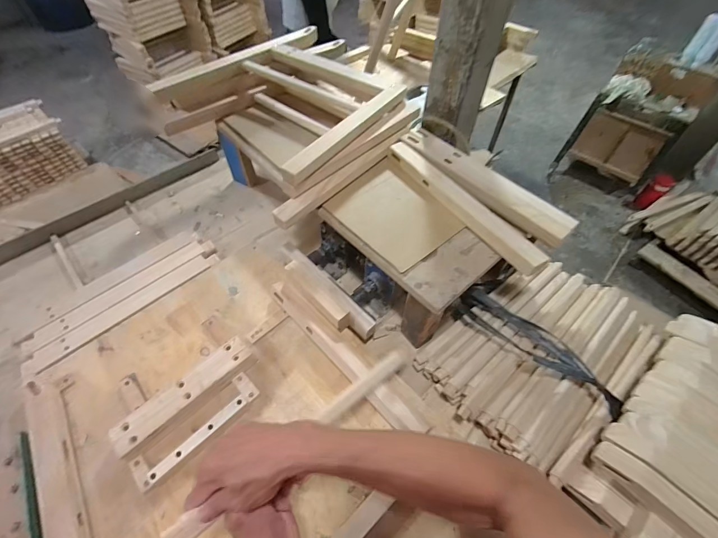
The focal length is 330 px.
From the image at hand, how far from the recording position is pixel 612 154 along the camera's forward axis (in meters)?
1.893

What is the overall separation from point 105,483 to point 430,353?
61.5 cm

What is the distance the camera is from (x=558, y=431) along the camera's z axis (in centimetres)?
57.7

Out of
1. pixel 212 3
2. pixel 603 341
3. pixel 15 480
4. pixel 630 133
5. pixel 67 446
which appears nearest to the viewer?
pixel 15 480

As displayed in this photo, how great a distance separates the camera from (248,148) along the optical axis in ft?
2.755

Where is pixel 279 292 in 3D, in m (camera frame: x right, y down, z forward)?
(-0.176, 0.053, 0.732)

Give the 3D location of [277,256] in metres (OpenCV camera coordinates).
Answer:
(-0.208, -0.031, 0.841)

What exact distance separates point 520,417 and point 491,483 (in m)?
0.317

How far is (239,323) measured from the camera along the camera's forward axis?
0.727 m

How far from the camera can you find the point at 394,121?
0.792m

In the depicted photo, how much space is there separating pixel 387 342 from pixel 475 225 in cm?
31.4

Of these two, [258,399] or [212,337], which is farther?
[212,337]

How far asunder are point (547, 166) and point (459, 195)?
1933 millimetres

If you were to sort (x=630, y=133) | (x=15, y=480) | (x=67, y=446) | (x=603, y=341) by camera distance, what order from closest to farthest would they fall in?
(x=15, y=480) → (x=67, y=446) → (x=603, y=341) → (x=630, y=133)

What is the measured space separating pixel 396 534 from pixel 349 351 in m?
0.300

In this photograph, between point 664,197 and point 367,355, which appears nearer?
point 367,355

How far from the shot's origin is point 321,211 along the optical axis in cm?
71.2

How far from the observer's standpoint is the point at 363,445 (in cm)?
33.9

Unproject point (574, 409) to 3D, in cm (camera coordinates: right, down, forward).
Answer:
(39.3, 25.6, 60.3)

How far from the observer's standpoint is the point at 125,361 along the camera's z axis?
0.672 meters

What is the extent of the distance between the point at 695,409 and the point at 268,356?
0.749 meters

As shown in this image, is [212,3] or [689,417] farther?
[212,3]

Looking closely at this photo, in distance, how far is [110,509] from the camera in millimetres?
527
